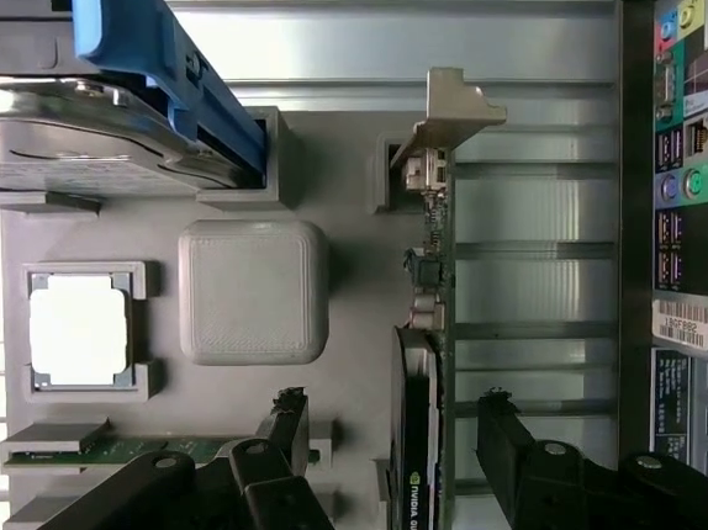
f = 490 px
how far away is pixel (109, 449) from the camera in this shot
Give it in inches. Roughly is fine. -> That's 9 inches.
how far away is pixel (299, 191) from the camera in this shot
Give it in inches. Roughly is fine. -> That's 9 inches.
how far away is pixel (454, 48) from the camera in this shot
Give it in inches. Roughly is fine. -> That's 9 inches.
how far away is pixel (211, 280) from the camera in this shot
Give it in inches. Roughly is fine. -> That's 4 inches.
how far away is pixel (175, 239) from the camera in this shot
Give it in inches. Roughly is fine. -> That's 9 inches.
